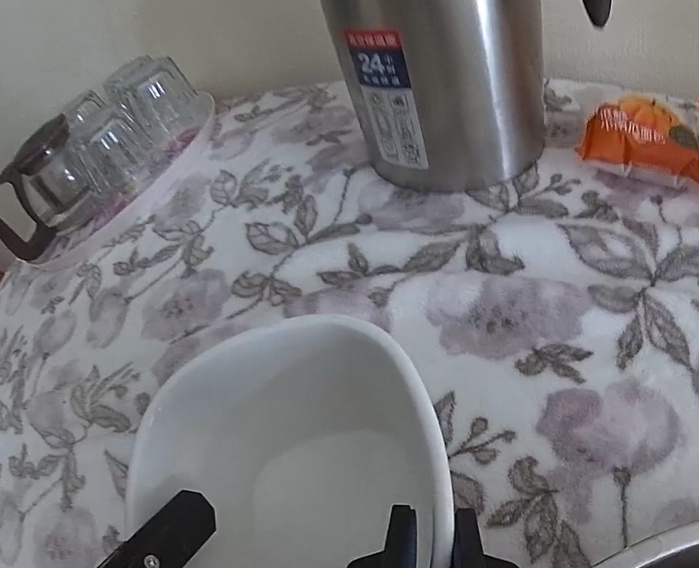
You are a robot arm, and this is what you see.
* **estimated depth of the spot at <479, 342>:** 218 mm
* **estimated depth of the spot at <554, 409>:** 188 mm
* **estimated depth of the spot at <594, 336>:** 201 mm
* **estimated depth of the spot at <347, 276>:** 264 mm
* **estimated depth of the spot at <428, 243>:** 264 mm
* **estimated depth of the spot at <370, 112>:** 275 mm
* **lens-to-spot at <377, 433> distance:** 156 mm
* **d(the spot at <428, 243>, the spot at <347, 276>):** 50 mm
